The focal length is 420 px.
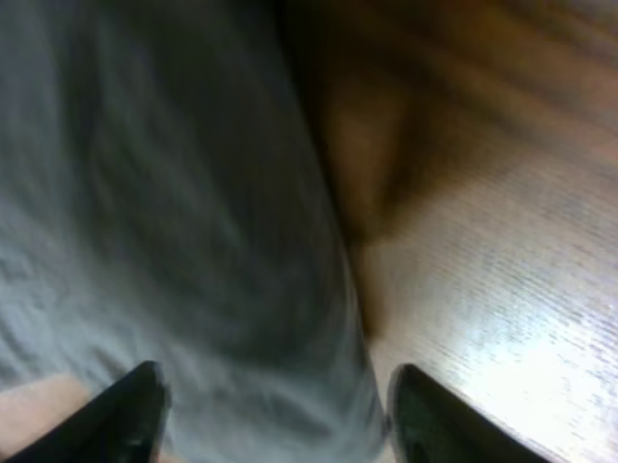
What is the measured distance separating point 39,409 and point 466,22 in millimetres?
258

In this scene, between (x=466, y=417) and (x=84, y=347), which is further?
(x=84, y=347)

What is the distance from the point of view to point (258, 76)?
4.08 inches

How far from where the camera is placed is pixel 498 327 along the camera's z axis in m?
0.119

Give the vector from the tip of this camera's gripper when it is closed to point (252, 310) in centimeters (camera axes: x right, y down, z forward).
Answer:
(-1.0, -1.0, 3.6)

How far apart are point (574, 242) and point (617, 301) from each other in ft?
0.063

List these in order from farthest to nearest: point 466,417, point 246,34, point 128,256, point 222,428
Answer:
point 222,428 → point 128,256 → point 246,34 → point 466,417

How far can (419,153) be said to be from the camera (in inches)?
4.12

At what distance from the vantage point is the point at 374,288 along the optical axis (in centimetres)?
12.4

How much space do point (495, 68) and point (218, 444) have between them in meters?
0.163

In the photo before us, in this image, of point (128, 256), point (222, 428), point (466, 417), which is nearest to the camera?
point (466, 417)

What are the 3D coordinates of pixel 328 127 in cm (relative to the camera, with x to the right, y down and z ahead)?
(0.5, -2.7, 10.8)

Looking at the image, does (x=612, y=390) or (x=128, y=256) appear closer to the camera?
(x=612, y=390)

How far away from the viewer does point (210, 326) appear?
13.8cm

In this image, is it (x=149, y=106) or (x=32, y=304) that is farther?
(x=32, y=304)

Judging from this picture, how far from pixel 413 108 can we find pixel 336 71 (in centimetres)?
2.0

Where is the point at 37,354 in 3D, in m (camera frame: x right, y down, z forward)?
(-0.128, 0.058, 0.187)

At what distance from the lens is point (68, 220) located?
0.144m

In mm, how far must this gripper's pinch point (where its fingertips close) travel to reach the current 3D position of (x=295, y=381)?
45

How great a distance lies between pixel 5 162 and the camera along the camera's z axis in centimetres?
14.5

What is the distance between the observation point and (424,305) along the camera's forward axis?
122mm

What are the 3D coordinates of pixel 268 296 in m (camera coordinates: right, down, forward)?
(-0.013, 0.020, 0.127)

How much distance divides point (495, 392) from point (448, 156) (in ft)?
0.243

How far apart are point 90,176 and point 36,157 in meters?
0.026

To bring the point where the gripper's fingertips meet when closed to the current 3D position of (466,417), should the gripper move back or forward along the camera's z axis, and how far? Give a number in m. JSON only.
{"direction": "back", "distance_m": 0.026}

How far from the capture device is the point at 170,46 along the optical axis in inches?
4.05

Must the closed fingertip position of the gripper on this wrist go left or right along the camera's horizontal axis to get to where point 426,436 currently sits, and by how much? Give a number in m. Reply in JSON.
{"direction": "right", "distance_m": 0.029}
